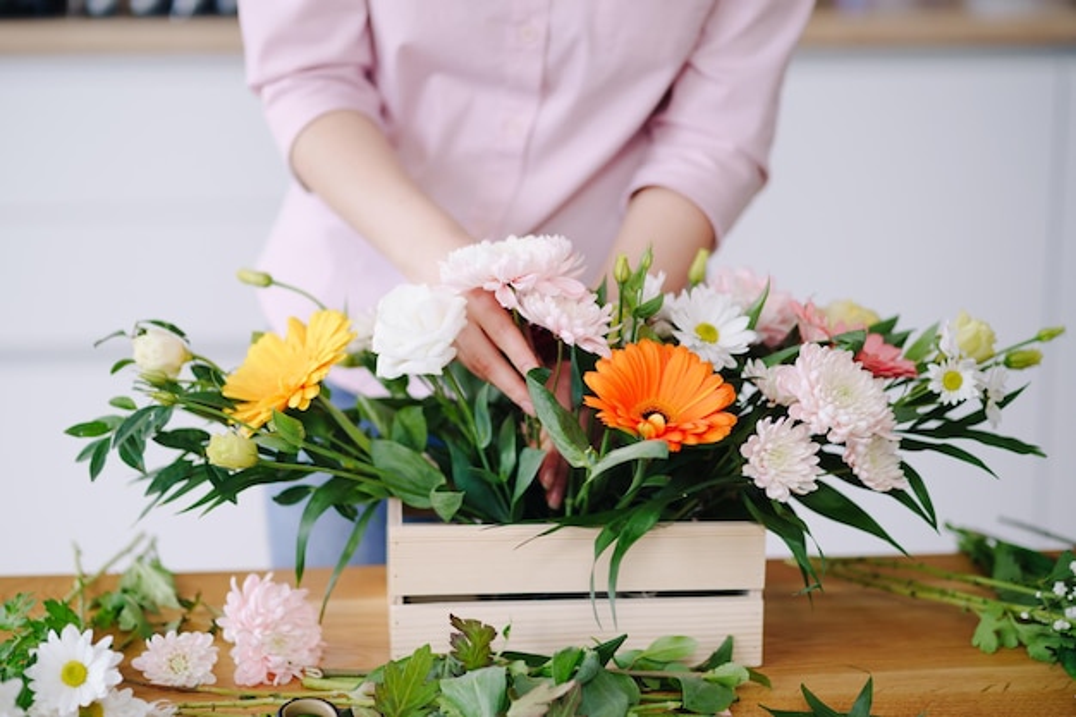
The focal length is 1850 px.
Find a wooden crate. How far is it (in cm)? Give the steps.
Location: (559, 585)
Edges: (391, 582), (762, 588)
Apparent size = sqrt((762 - 391)^2 + (588 - 582)^2) = 371 px
True size ≈ 24.4 cm
Depth = focal length * true size / apparent size = 1850 * 24.4 / 371 = 121.7 cm
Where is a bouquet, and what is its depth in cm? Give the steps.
Location: (599, 408)
Edges: (69, 428), (1018, 394)
Apparent size = sqrt((1018 - 69)^2 + (428 - 394)^2) = 950 px
True size ≈ 61.5 cm
Depth = focal length * true size / apparent size = 1850 * 61.5 / 950 = 119.8 cm
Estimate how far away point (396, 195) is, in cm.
138.6
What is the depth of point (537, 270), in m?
1.146
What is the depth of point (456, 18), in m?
1.506
